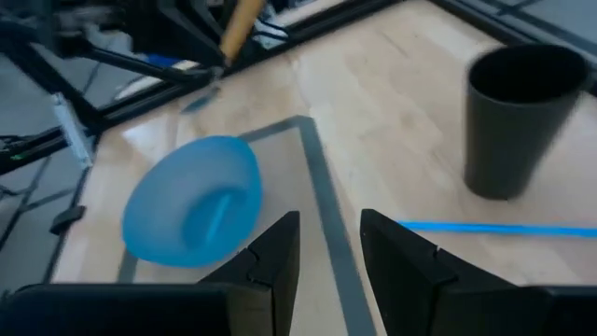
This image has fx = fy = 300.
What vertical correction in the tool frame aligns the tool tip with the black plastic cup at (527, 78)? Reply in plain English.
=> Relative to where the jaws point in the wrist view, the black plastic cup is 1.5 inches up.
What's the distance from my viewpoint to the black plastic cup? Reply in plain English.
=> The black plastic cup is at a depth of 9.9 inches.
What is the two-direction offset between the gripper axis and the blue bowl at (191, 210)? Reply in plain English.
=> The in-plane displacement from the gripper axis to the blue bowl at (191, 210) amounts to 6.2 inches left and 5.5 inches down.
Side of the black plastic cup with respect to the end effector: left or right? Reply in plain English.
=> To center on the black plastic cup, the arm must translate right.
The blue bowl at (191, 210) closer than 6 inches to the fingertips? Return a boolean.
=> False
